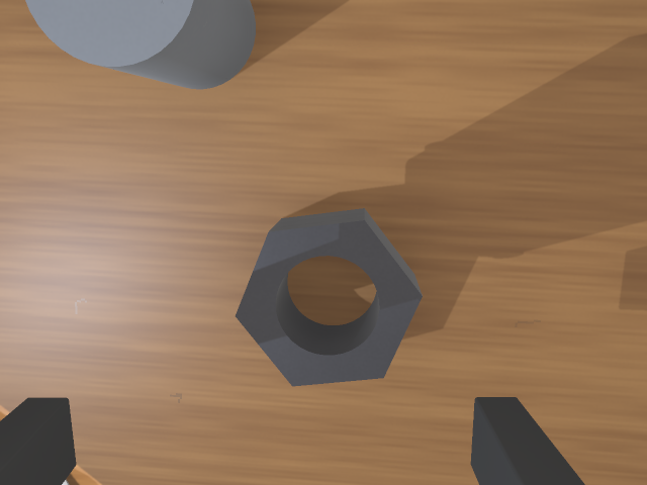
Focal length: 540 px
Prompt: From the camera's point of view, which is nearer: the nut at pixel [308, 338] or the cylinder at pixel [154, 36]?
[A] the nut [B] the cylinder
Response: [B]

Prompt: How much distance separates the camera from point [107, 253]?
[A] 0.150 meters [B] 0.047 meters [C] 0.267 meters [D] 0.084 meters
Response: [A]

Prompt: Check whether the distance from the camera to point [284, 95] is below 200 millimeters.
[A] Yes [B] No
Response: [A]

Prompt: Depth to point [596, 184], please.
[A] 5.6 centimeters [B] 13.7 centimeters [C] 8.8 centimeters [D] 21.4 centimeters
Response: [B]

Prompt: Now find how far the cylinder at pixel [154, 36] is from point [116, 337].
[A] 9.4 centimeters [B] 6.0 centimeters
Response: [A]

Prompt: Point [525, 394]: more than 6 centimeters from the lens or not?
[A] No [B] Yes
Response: [B]

